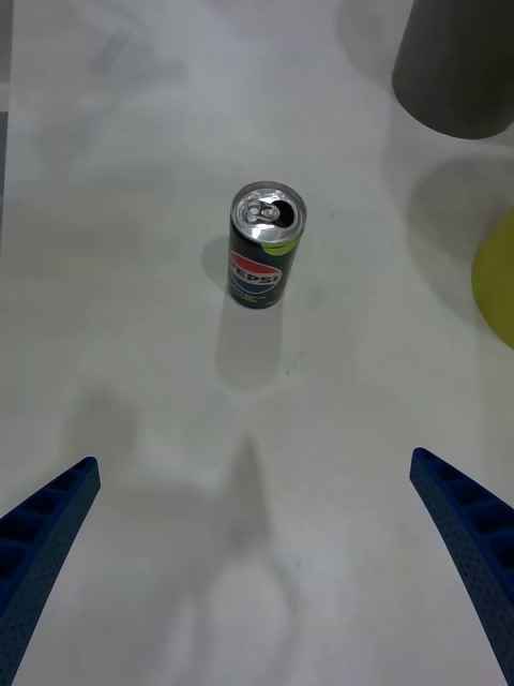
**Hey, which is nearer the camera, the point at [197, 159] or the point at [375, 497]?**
The point at [375, 497], I think.

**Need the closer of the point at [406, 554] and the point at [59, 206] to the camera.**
It looks like the point at [406, 554] is nearer.

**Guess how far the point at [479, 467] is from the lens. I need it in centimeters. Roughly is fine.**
I'd say 34 centimeters.

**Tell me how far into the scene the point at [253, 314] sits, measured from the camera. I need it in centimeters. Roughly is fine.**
36 centimeters, roughly.

